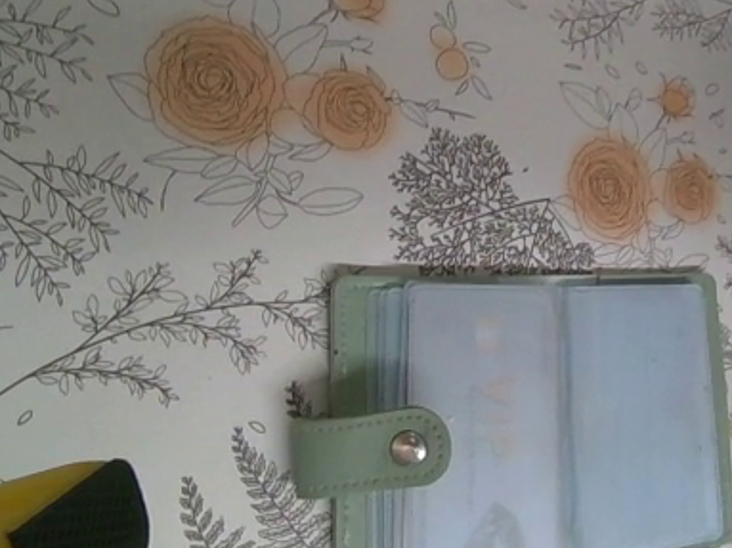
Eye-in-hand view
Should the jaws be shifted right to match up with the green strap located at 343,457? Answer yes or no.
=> no
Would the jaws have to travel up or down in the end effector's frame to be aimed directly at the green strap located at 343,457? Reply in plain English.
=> For pointing at the green strap located at 343,457, the required vertical shift in the tool frame is down.
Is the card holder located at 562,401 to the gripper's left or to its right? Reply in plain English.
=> In this image, the card holder located at 562,401 sits on the gripper's right.
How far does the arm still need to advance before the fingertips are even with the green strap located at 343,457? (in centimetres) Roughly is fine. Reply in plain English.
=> The green strap located at 343,457 lies ahead of the gripper tips, along the gripper axis, by 9 cm.
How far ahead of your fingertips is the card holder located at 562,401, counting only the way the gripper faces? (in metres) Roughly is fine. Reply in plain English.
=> The fingertips would draw even with the card holder located at 562,401 after a forward move of 0.13 m.
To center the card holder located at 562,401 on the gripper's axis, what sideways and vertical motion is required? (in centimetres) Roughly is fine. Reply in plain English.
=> To center the card holder located at 562,401 on the tool axis, the gripper moves 3 cm to the right and 9 cm down.
